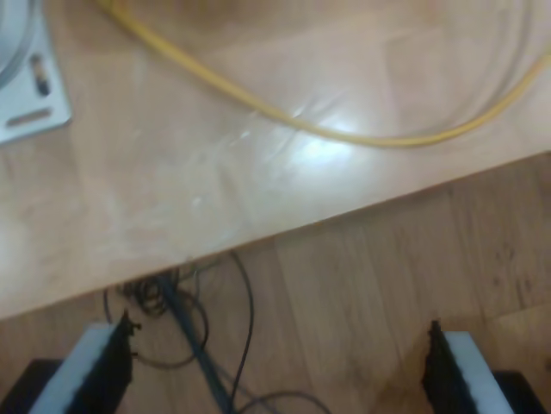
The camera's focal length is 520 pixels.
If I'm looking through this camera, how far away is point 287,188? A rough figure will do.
About 33 cm
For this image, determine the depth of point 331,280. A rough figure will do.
About 109 cm
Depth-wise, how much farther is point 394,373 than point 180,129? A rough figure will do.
About 78 cm
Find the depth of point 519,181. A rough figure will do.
About 111 cm
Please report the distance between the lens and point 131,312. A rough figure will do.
About 104 cm
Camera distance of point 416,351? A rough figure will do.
About 110 cm
